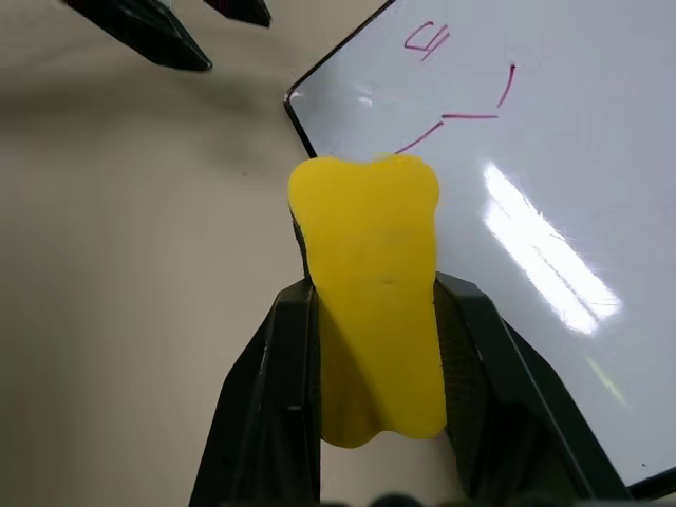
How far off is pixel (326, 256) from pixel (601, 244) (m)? 0.114 m
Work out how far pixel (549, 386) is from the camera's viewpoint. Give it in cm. 6.4 cm
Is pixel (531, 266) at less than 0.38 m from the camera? yes
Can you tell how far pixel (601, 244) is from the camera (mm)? 151 mm
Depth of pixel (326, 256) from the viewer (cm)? 9.4 cm
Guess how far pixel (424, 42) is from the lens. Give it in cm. 22.5 cm
